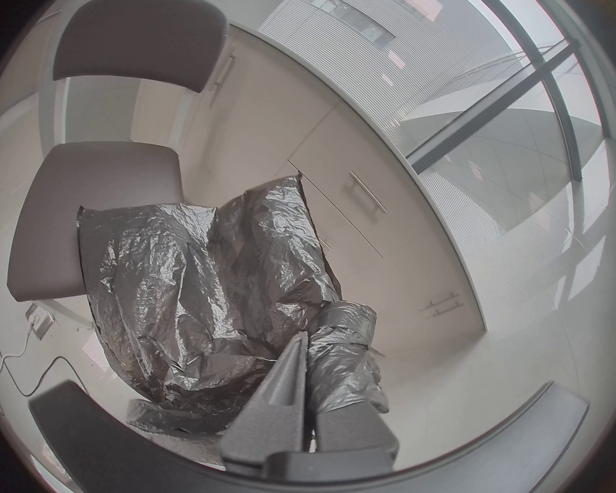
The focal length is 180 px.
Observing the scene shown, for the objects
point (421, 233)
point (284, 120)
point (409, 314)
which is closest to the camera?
point (284, 120)

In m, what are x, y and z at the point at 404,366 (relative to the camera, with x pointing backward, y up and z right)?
(-0.869, -0.745, 0.600)

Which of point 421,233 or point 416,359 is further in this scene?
point 416,359

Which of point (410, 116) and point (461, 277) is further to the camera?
point (410, 116)

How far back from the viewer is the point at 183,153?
54.9cm

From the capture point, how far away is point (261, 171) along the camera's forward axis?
0.521 meters

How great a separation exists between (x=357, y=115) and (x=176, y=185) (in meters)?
0.451

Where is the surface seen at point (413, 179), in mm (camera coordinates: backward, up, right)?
(-403, 178, 279)

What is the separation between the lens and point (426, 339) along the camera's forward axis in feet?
2.610

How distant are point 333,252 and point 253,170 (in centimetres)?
39.1

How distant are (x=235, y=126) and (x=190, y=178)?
325 millimetres

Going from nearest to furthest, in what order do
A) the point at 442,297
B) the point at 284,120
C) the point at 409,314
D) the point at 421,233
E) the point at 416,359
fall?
1. the point at 284,120
2. the point at 421,233
3. the point at 442,297
4. the point at 409,314
5. the point at 416,359

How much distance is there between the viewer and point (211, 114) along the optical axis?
1.433 feet

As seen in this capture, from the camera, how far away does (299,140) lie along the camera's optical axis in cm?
43.4

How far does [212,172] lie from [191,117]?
0.714 ft

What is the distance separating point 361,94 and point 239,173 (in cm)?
61.4

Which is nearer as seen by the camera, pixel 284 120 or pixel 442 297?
pixel 284 120

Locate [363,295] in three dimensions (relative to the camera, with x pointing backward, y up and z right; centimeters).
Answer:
(-72.1, -20.9, 23.9)

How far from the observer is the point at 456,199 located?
0.713m

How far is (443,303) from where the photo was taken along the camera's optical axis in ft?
2.015

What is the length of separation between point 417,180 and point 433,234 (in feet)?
0.612

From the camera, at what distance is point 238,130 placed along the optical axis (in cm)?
45.5

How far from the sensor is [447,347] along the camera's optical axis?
736mm
